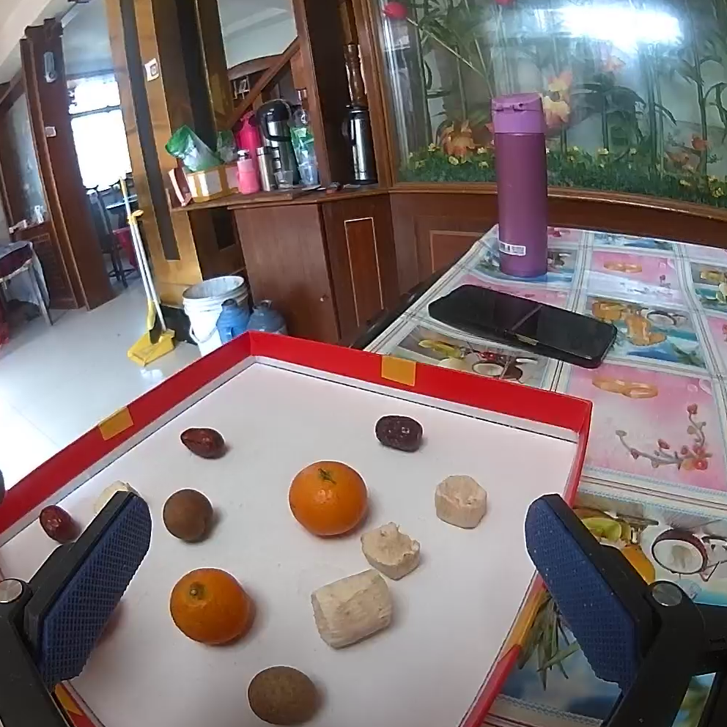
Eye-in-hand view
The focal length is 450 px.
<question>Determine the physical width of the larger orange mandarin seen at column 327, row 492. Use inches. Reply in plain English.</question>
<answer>The real-world width of the larger orange mandarin seen at column 327, row 492 is close to 1.4 in.</answer>
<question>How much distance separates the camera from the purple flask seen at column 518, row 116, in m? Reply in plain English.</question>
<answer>Along the camera's viewing axis, the purple flask seen at column 518, row 116 is 0.415 m out.</answer>
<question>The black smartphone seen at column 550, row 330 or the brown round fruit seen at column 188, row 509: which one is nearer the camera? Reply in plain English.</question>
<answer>Out of the black smartphone seen at column 550, row 330 and the brown round fruit seen at column 188, row 509, closest to the camera is the brown round fruit.</answer>
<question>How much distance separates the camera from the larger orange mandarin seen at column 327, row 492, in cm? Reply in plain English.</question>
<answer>Seen from the camera, the larger orange mandarin seen at column 327, row 492 lies at a depth of 18.8 cm.</answer>
